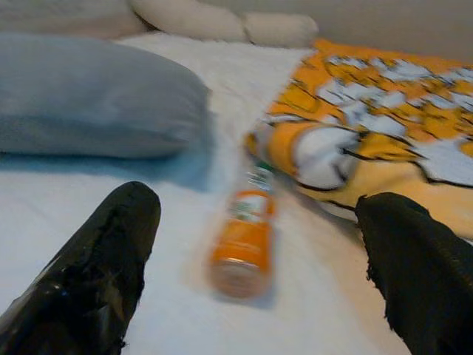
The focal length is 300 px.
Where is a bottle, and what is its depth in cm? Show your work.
Pixel: (244, 236)
Edges: (238, 298), (244, 190)
Span in pixels = √((244 − 238)² + (298 − 190)²) = 108 px
True span ≈ 10.6 cm
Distance = focal length × true span / span in pixels = 300 × 10.6 / 108 = 29.4 cm
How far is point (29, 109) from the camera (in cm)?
34.7
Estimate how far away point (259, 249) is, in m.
0.264
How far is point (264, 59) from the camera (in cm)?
89.3
